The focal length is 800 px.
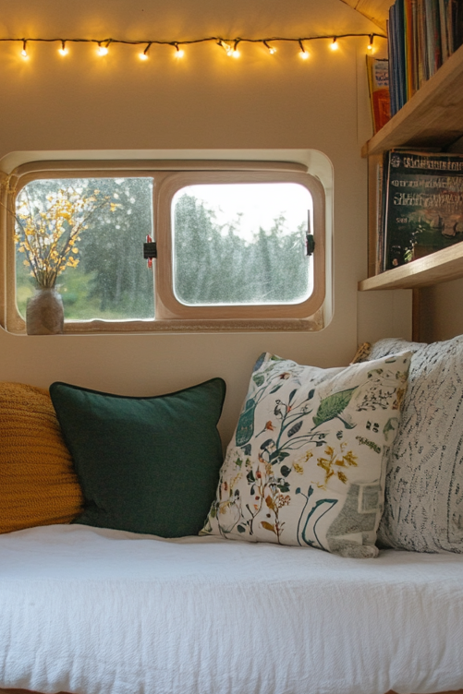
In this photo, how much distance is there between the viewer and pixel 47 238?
7.99 feet

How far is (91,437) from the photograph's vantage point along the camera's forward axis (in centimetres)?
192

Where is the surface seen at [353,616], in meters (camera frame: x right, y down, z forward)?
(0.20, 0.44, 1.31)

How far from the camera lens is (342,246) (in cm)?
241

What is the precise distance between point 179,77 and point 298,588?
5.22 feet

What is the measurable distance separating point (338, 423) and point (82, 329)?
101 cm

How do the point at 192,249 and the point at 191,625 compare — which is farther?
the point at 192,249

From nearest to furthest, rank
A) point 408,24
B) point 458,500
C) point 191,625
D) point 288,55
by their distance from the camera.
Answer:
point 191,625 < point 458,500 < point 408,24 < point 288,55

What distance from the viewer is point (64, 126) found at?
232 cm

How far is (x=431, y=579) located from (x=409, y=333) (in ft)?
3.67

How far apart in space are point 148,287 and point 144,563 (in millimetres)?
1155

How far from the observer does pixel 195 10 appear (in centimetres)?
238

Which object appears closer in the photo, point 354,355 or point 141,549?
point 141,549

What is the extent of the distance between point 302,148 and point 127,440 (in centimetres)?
104

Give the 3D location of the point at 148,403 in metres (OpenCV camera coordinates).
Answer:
(-0.22, 0.15, 2.05)

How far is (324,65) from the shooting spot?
242 centimetres

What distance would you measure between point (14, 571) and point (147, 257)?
1.27 meters

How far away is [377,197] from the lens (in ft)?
7.55

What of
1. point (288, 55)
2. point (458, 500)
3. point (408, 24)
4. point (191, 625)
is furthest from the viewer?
point (288, 55)

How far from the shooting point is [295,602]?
4.32ft

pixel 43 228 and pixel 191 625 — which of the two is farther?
pixel 43 228

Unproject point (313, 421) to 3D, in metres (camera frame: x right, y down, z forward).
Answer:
(0.17, 0.16, 1.74)

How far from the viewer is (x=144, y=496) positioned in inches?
73.6
